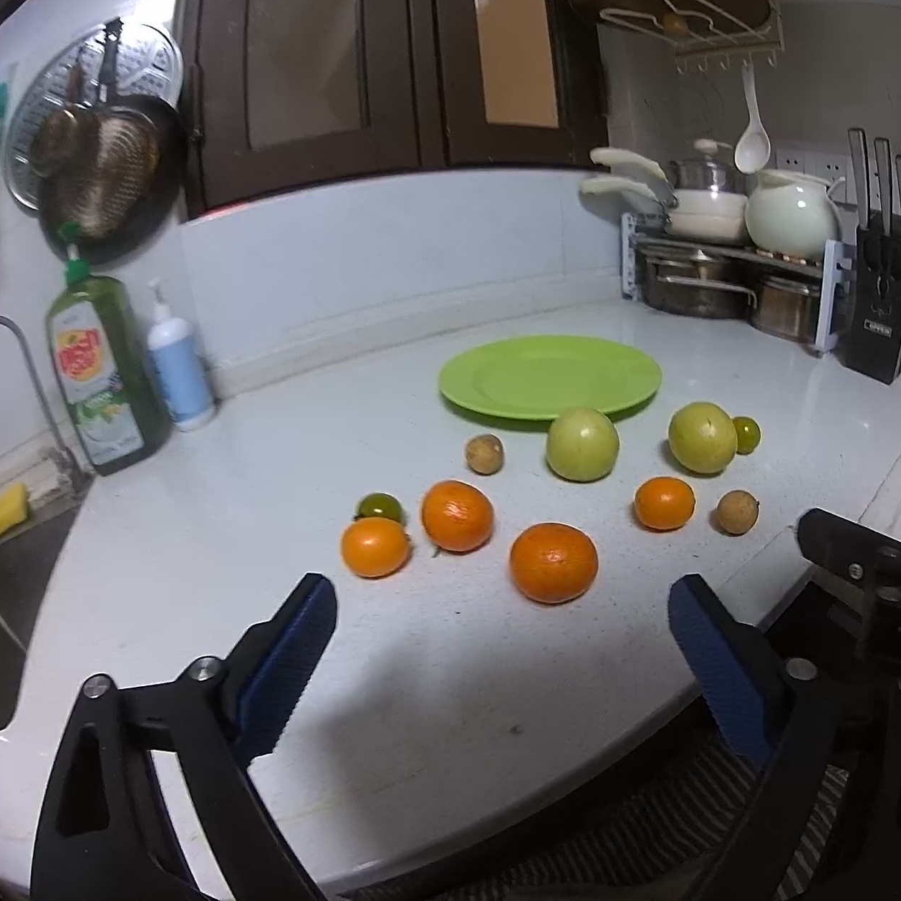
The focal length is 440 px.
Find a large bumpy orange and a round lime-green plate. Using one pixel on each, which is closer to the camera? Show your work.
Large bumpy orange: at (457, 518), depth ≈ 22.9 cm
Round lime-green plate: at (536, 375), depth ≈ 45.6 cm
Depths: 22.9 < 45.6
Closer to the camera: large bumpy orange
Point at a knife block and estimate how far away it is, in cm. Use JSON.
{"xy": [871, 349], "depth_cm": 42.7}
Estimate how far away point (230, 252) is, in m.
0.44
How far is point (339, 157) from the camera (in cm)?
50.7
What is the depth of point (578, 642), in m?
0.19
